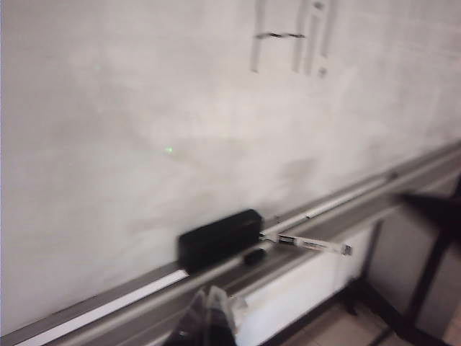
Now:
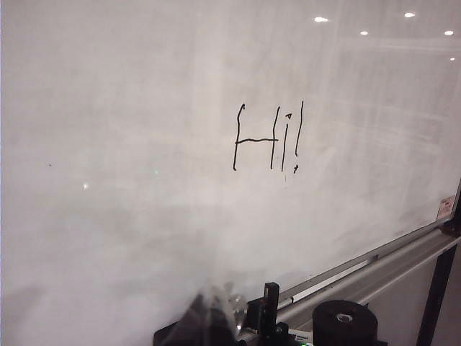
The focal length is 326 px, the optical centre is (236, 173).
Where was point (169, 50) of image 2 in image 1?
out of view
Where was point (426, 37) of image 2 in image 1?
out of view
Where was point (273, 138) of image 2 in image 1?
[298, 34]
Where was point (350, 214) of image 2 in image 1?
[376, 127]
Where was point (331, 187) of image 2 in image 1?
[359, 96]
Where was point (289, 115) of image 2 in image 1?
[317, 5]
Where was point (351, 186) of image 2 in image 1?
[380, 95]
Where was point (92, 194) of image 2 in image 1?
[99, 95]
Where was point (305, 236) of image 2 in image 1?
[328, 150]
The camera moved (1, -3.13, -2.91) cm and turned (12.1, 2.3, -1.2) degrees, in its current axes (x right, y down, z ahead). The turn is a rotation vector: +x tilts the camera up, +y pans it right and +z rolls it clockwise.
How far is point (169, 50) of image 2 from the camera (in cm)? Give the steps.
Same point in image 1: out of view, so can't triangulate
Depth: about 33.0 cm
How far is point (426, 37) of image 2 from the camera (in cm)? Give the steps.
Same point in image 1: out of view, so can't triangulate
Depth: about 62.9 cm
